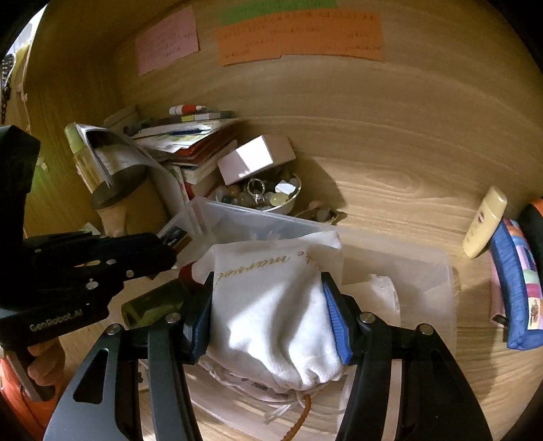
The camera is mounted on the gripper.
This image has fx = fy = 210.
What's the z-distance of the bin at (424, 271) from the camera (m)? approx. 0.181 m
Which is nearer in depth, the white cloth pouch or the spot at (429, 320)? the white cloth pouch
